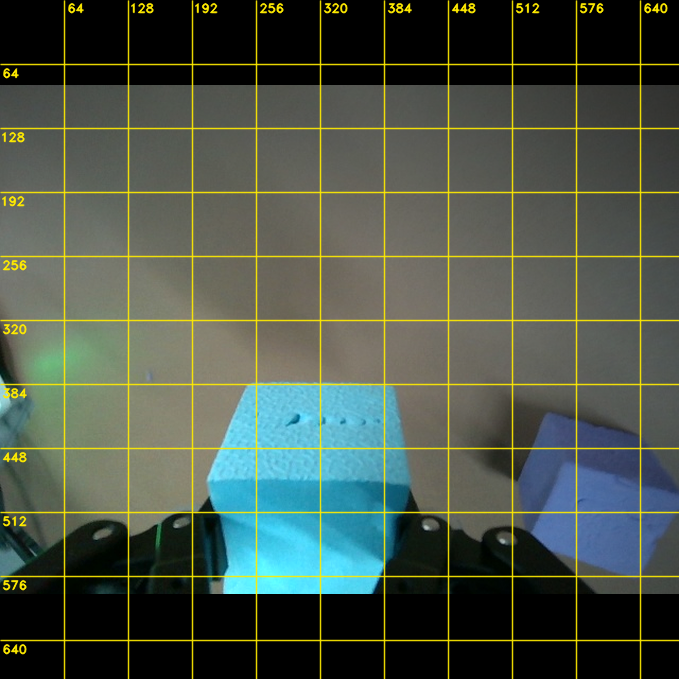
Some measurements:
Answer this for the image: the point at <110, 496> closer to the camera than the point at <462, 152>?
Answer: Nope.
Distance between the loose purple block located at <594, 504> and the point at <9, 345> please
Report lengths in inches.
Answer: Somewhere around 20.0 in.
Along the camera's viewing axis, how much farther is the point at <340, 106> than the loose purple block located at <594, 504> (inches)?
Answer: That's about 1.3 in.
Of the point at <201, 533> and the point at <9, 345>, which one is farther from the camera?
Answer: the point at <9, 345>
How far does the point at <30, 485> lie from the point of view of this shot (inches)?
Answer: The camera is 18.4 in from the point at <30, 485>.
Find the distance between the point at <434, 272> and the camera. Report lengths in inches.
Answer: Looks like 10.3 in.
